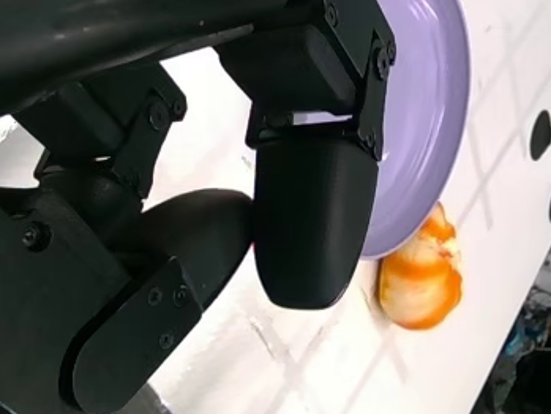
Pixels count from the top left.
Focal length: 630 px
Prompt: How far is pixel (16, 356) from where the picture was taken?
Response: Maybe 0.086 m.

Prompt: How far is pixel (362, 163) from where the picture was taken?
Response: Maybe 0.134 m.

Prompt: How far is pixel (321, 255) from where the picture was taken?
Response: Maybe 0.128 m.

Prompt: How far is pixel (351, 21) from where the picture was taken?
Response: Maybe 0.127 m.

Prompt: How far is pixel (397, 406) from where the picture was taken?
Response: Maybe 0.586 m.

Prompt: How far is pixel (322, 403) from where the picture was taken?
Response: Maybe 0.482 m.

